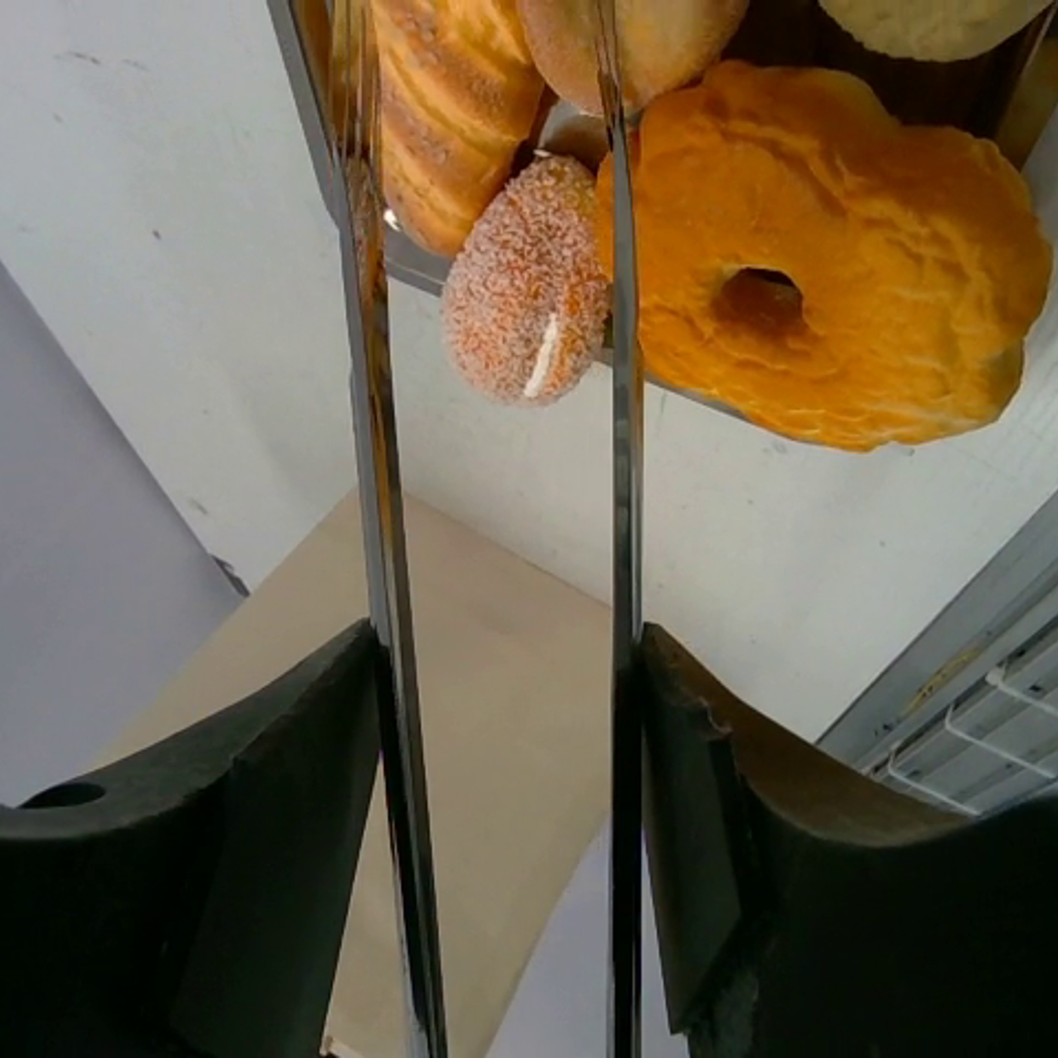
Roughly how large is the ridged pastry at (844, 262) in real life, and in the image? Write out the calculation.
Real span ≈ 11.2 cm
Endpoints: (634, 202), (1035, 317)
Apparent span = √((1035 - 634)² + (317 - 202)²) = 417 px
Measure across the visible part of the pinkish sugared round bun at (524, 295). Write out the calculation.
Real span ≈ 8.7 cm
Endpoints: (524, 173), (524, 404)
Apparent span = 404 - 173 = 231 px
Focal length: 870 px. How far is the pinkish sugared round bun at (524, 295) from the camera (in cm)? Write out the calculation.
Depth = focal length × real span / apparent span = 870 × 8.7 / 231 = 32.8 cm
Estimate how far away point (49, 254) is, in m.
0.602
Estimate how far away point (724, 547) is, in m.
0.464
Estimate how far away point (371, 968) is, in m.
0.451
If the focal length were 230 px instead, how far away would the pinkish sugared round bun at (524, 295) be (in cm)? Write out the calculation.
Depth = focal length × real span / apparent span = 230 × 8.7 / 231 = 8.7 cm
